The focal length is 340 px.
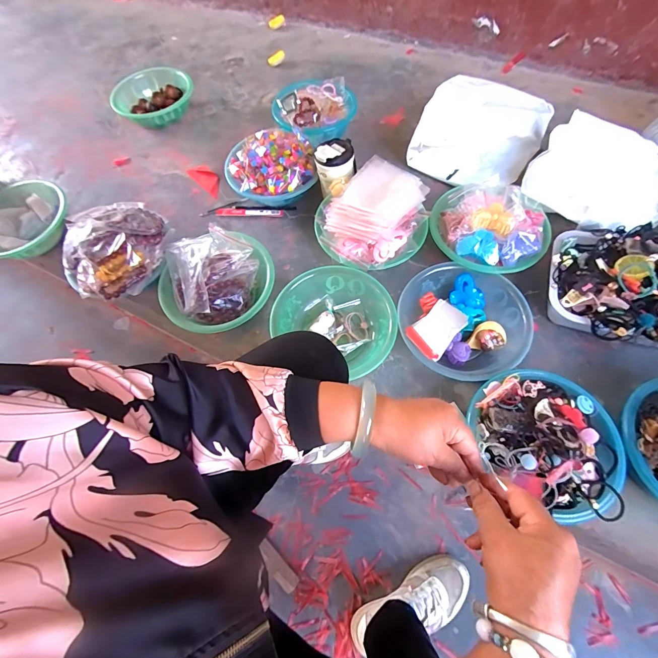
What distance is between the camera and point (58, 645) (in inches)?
6.32

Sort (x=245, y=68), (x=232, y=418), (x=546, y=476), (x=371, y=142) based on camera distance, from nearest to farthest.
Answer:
1. (x=232, y=418)
2. (x=546, y=476)
3. (x=371, y=142)
4. (x=245, y=68)

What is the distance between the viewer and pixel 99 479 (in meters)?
0.220

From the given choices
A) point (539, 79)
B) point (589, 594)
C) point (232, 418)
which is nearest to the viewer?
point (232, 418)

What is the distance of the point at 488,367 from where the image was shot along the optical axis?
618mm

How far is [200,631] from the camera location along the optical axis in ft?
0.686

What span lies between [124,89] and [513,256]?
1284 millimetres

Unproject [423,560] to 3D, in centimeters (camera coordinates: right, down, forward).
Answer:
(19.3, 47.1, 68.5)

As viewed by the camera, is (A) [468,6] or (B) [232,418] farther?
(A) [468,6]

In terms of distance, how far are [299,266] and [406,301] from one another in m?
0.272

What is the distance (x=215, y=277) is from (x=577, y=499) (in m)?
0.739

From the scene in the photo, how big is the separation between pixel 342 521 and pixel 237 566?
53.9 centimetres

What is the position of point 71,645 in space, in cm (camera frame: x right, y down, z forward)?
(-12.7, 15.6, 16.5)

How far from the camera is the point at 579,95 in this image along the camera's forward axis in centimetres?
98.7

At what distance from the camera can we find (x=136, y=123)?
1.042 metres

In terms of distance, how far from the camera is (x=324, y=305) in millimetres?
716

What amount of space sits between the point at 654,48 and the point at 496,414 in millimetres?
1139

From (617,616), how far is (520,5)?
4.891 ft

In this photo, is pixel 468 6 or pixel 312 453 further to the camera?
pixel 468 6

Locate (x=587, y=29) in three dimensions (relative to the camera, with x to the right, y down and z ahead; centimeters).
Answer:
(71.0, -82.2, 92.1)

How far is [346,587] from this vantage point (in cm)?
67.5

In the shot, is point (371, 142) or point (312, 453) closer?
point (312, 453)

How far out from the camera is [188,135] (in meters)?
1.022
